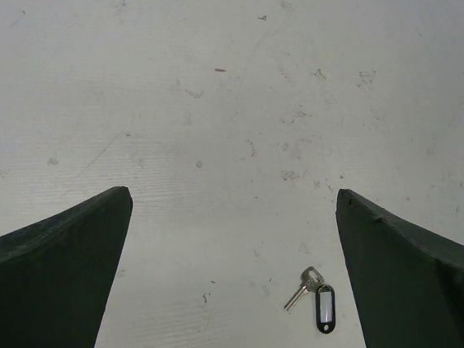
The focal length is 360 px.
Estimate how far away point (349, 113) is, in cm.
43.8
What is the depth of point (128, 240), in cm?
33.3
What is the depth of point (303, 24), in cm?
44.5
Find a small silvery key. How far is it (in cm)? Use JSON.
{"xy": [312, 279], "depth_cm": 37.6}
